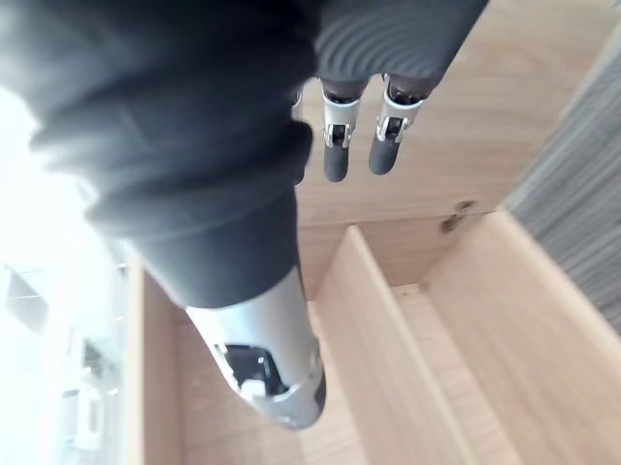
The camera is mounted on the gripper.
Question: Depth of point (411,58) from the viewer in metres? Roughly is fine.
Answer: approx. 0.08 m

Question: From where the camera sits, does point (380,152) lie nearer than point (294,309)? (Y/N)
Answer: N

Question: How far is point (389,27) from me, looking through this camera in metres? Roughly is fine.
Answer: approx. 0.07 m

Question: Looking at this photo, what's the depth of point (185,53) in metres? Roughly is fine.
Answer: approx. 0.04 m

